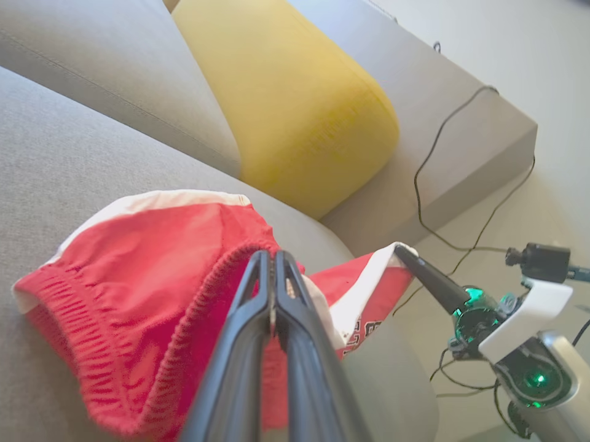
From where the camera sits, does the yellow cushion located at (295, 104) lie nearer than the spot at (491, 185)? yes
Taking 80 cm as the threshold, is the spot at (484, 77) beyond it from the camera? yes
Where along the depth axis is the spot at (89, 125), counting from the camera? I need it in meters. approximately 0.284 m
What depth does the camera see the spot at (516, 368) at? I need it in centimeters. approximately 26.2 cm
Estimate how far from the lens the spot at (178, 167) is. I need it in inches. approximately 14.2 in
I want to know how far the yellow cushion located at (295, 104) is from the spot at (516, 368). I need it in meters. approximately 0.662 m
